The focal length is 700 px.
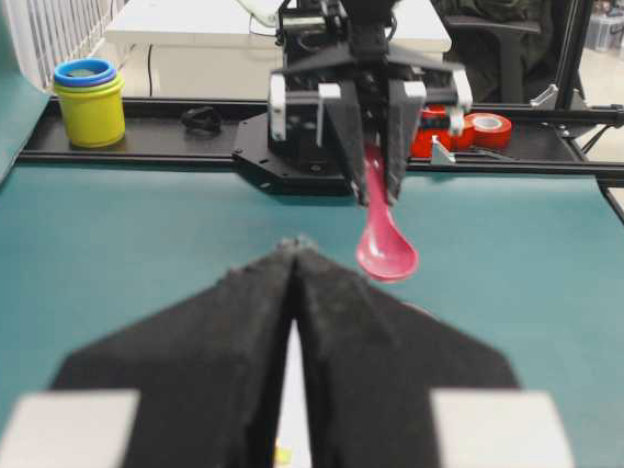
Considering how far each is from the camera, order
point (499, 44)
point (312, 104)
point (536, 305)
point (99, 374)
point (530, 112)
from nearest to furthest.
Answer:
point (99, 374) → point (312, 104) → point (536, 305) → point (530, 112) → point (499, 44)

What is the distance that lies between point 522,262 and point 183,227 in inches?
12.58

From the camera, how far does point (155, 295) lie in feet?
1.918

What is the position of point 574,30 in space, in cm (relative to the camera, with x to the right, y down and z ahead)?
(33.7, -26.2, 90.8)

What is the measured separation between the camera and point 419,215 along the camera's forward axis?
706 mm

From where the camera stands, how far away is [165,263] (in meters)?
0.623

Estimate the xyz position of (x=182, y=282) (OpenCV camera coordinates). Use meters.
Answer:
(-0.112, 0.042, 0.600)

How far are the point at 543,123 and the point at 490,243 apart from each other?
1.088 ft

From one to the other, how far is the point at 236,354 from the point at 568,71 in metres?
0.960

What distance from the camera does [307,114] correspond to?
0.433 m

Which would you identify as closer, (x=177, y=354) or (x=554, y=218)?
(x=177, y=354)

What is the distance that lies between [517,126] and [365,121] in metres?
0.533

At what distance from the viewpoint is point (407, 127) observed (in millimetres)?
419

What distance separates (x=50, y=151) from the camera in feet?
2.568

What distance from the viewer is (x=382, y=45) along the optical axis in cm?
44.1

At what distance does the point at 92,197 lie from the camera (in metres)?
0.717

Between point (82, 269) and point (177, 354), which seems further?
point (82, 269)

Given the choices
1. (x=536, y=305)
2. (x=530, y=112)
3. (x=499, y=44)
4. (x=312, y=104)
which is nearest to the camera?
(x=312, y=104)

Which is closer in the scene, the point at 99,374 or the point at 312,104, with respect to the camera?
the point at 99,374

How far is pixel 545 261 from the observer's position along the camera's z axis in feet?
2.116

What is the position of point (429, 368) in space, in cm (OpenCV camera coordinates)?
(1.1, 1.2, 6.4)

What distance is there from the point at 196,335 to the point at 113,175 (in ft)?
2.368
